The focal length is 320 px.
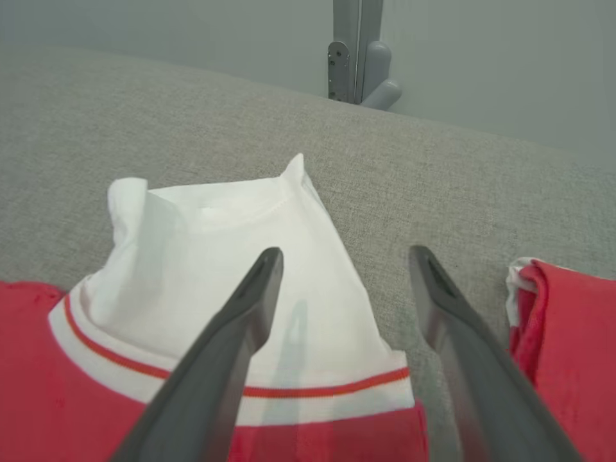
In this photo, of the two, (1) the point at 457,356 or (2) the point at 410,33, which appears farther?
(2) the point at 410,33

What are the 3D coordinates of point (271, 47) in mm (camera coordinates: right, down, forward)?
(-53, -263, 454)

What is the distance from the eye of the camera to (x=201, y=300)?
0.148 m

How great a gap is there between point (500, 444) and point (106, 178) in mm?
220

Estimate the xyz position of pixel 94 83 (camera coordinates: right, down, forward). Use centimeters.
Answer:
(-16.7, -11.6, 25.3)

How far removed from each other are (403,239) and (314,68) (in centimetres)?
38.6

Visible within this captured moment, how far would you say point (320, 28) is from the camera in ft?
1.328

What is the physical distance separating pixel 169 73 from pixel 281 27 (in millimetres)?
232

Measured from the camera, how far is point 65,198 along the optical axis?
0.190 meters

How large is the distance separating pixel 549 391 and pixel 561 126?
0.417 metres

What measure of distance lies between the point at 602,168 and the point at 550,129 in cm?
25.7

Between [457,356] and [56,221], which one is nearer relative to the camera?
[457,356]

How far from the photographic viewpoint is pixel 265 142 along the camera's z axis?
0.204 meters

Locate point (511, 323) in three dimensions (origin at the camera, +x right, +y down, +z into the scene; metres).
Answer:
(0.086, 0.039, 0.127)

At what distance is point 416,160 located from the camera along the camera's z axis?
0.187 meters

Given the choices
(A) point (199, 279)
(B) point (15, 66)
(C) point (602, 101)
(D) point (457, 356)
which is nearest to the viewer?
(D) point (457, 356)

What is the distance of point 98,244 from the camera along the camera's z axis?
0.175 meters

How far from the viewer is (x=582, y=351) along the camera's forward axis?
104mm

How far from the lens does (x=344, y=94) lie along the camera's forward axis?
0.470 metres

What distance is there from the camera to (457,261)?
14.9cm

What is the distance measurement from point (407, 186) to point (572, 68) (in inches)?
12.81

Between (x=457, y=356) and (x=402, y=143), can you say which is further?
(x=402, y=143)

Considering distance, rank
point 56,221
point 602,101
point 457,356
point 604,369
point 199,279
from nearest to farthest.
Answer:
point 457,356 → point 604,369 → point 199,279 → point 56,221 → point 602,101
